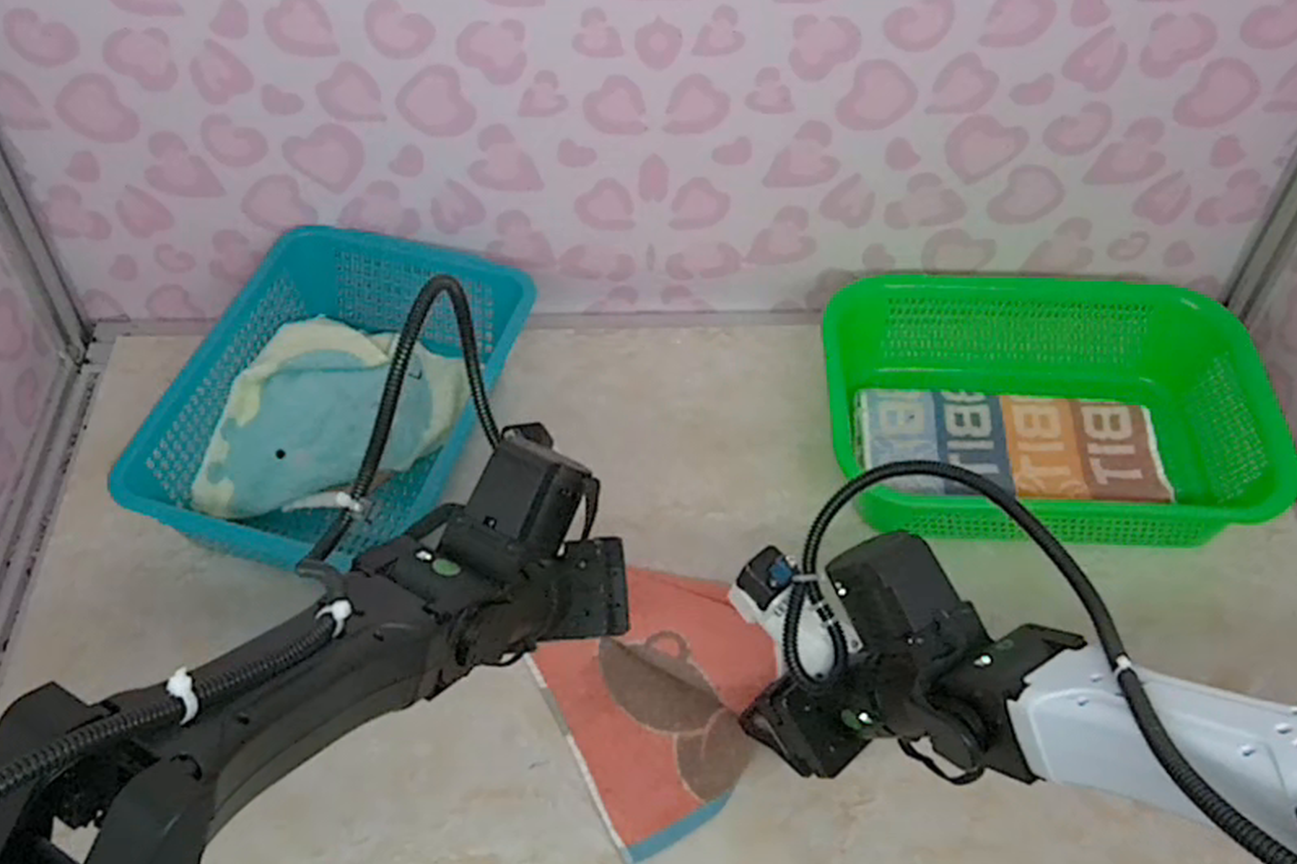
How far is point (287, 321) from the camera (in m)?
1.15
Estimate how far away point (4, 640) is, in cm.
102.9
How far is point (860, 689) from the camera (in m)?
0.78
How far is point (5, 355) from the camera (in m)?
1.16
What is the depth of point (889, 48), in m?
1.04
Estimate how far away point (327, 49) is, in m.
1.04
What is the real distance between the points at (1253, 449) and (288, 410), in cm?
83.4
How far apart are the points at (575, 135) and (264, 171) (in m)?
0.29
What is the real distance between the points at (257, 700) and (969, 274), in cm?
90.6
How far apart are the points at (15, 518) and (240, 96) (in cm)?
44.9
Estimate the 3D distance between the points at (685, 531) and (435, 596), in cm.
46.6
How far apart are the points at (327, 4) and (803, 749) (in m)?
0.70
